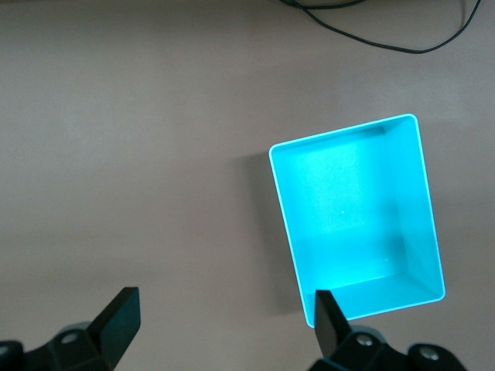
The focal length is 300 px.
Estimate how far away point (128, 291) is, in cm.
14.2
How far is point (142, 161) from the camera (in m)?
0.575
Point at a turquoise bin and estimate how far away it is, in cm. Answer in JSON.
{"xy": [351, 185], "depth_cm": 57.9}
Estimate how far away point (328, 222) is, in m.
0.587
